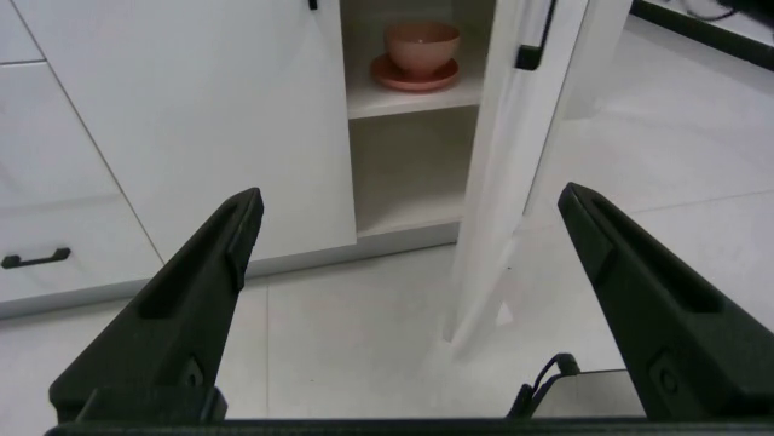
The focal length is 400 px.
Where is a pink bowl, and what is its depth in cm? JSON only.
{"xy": [420, 56], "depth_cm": 69.6}
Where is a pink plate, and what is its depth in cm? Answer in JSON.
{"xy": [388, 74], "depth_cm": 72.2}
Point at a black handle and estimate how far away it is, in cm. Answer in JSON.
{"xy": [57, 258], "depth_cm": 68.2}
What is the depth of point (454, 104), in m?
0.694
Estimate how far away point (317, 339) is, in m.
0.779
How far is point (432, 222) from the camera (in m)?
0.866
